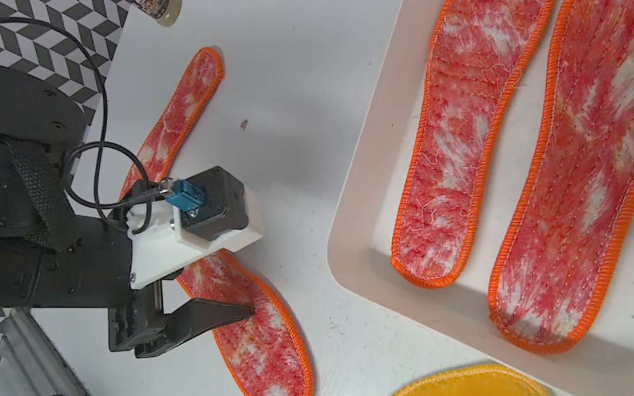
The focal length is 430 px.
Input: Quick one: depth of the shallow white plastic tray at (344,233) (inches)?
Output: ~11.6 in
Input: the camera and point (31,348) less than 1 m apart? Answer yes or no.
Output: Yes
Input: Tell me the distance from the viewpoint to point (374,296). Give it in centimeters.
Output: ~26.4 cm
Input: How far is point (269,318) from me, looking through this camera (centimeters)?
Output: ~33.7 cm
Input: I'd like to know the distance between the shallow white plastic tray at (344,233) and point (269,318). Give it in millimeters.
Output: ~98 mm
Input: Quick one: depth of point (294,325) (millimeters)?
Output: ~326 mm
